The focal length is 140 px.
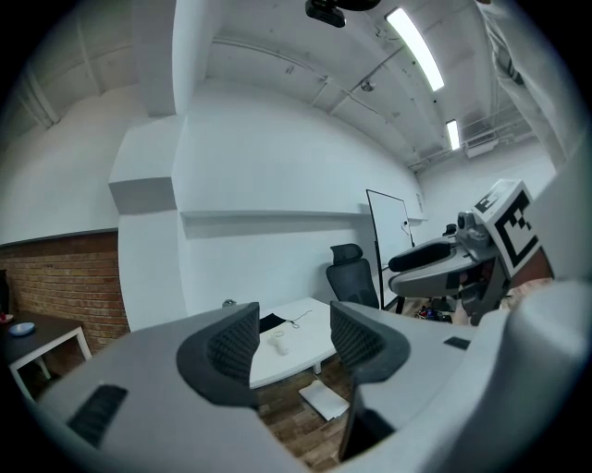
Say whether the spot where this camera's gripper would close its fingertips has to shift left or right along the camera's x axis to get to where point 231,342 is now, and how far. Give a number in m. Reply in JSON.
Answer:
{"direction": "left", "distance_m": 0.044}

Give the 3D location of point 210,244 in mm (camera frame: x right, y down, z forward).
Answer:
(-604, 68, 902)

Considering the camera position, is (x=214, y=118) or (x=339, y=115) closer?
(x=214, y=118)

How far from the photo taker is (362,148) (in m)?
1.907

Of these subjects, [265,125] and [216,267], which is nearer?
[216,267]

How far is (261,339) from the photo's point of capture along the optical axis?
0.569m

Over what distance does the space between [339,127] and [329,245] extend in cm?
177.0

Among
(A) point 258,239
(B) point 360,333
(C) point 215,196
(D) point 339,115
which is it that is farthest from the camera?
(D) point 339,115

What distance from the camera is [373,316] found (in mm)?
65

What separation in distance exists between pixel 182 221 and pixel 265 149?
860mm

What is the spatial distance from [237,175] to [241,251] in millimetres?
557

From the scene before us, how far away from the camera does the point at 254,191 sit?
959mm

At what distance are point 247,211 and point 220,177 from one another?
0.991ft

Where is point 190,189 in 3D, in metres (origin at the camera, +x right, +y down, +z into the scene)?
(-0.675, -0.290, 0.748)

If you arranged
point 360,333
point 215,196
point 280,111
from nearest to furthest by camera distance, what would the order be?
point 360,333 < point 215,196 < point 280,111

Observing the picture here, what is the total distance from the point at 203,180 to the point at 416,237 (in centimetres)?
400.3

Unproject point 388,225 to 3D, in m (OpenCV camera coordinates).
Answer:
(1.135, -0.110, 1.509)

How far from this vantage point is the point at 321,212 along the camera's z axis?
1.231 meters

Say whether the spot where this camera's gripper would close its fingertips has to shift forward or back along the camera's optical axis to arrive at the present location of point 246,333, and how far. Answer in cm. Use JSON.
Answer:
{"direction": "back", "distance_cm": 3.3}

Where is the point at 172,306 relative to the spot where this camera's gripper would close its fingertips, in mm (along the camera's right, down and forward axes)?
(-695, 348, 468)

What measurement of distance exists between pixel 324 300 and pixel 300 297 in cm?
27.5

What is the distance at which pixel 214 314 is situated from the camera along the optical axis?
0.072 metres

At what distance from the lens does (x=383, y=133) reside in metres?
2.113

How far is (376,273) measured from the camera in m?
1.732

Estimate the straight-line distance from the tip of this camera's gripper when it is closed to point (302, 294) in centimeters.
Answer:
115.8

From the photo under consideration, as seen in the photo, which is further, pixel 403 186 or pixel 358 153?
pixel 403 186

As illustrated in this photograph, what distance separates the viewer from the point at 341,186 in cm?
143.0
